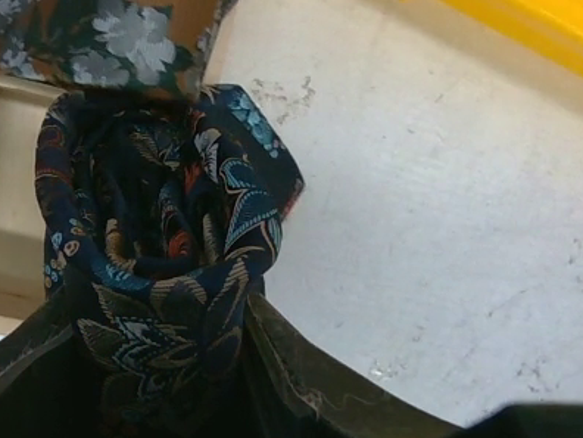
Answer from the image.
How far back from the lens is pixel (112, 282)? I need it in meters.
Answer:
0.094
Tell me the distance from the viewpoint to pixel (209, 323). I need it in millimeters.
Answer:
98
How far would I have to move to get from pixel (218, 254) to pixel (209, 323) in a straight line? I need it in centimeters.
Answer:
1.8
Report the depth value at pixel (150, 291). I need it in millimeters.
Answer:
93
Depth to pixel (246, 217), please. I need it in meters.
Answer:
0.112
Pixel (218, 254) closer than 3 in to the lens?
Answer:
No.
